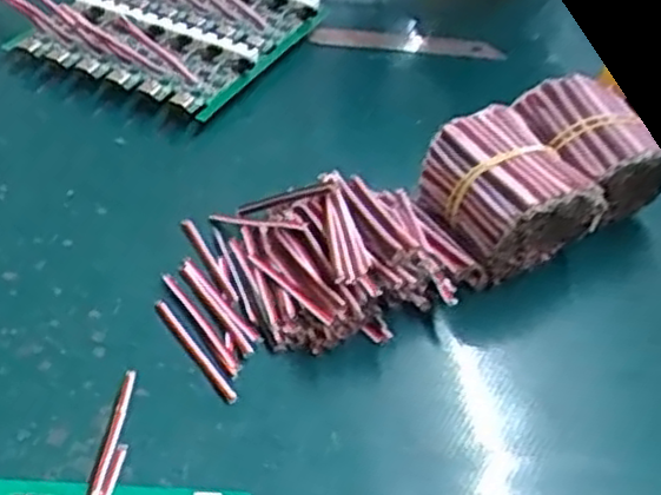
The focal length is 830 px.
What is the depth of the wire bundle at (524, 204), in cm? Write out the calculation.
Endpoints: (451, 119), (550, 258)
Actual span: about 5.9 cm
Span in the image = sqrt((550 - 451)^2 + (258 - 119)^2) = 171 px
Distance from the camera = focal length * actual span / span in the image = 830 * 5.9 / 171 = 28.6 cm
